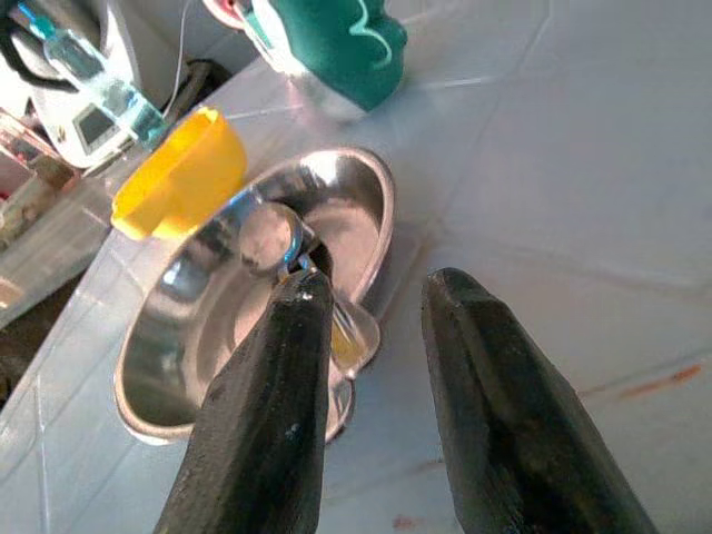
Out of the point at [338, 197] and the point at [444, 365], closest to the camera is the point at [444, 365].
The point at [338, 71] lies at a distance from the point at [287, 203] of about 9.4 cm.
The camera sees the point at [204, 239] at a depth of 26.3 cm.
The z-distance from the camera to the point at [72, 453] is 26.9 cm.
